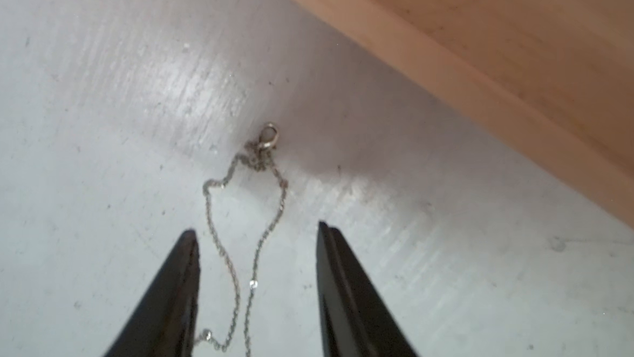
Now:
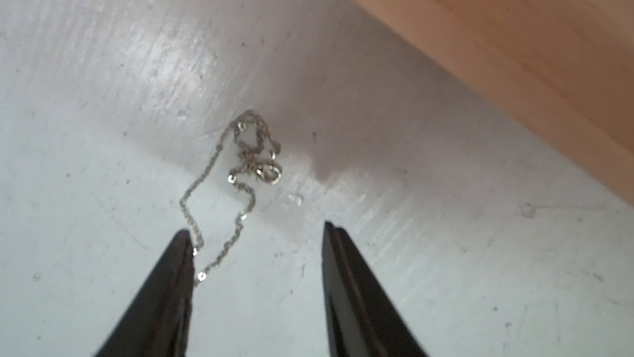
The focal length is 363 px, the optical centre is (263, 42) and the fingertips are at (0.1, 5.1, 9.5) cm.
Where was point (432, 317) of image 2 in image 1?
[465, 355]
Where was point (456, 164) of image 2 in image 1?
[480, 197]
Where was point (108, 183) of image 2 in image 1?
[145, 214]
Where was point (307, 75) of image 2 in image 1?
[330, 111]
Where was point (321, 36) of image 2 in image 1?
[342, 75]
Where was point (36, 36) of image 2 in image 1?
[83, 79]
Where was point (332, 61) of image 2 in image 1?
[353, 98]
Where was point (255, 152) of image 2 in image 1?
[282, 183]
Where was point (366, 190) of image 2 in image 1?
[391, 222]
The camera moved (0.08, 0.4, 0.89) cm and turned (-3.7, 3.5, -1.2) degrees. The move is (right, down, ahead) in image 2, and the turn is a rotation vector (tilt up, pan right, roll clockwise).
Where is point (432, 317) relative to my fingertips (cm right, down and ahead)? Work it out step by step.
Match in image 1: (465, 355)
Lens distortion: small, but non-square pixels can throw off triangulation
Depth ~ 12.6 cm
Right of the camera ~ 5.9 cm
Down from the camera ~ 8.9 cm
Offset = (right, down, depth) - fingertips = (5.9, 8.9, 12.6) - (0.1, 5.1, 9.5) = (5.8, 3.8, 3.1) cm
Is that point where the fingertips would close? no
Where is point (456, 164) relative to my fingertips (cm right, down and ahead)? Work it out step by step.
Match in image 1: (480, 197)
Lens distortion: small
With the camera's turn undone = (480, 197) rotated by (3.7, -3.5, 1.2) degrees = (443, 169)
Disparity in x = 443 - 456 = -13 px
Pixels from centre = 443 - 263 = 180 px
Depth = (focal length * move right - pixels from centre * move ahead) / disparity = (363 * 0.08 - 180 * 0.89) / (-13) = (29.04 - 160.2) / (-13) = -131.16 / (-13) = 10.1 cm
Right of the camera ~ 5.4 cm
Down from the camera ~ 3.2 cm
Offset = (right, down, depth) - fingertips = (5.4, 3.2, 10.1) - (0.1, 5.1, 9.5) = (5.3, -1.9, 0.6) cm
Is that point where the fingertips would close? no
